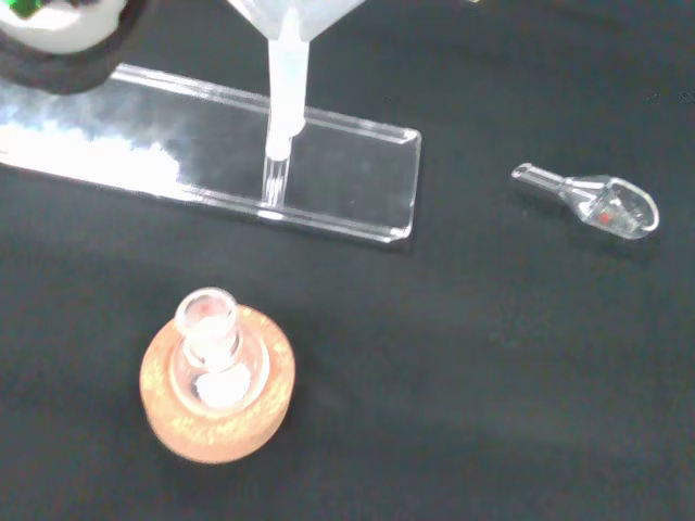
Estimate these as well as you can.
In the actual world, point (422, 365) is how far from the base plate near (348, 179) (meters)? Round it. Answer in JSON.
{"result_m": 0.14}

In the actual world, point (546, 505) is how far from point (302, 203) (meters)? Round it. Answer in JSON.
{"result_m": 0.24}

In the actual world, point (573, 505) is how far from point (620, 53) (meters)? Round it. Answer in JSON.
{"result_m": 0.41}

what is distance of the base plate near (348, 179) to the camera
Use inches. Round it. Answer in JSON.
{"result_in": 18}

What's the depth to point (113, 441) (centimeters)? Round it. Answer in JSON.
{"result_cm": 35}

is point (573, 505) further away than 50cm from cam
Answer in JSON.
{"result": false}

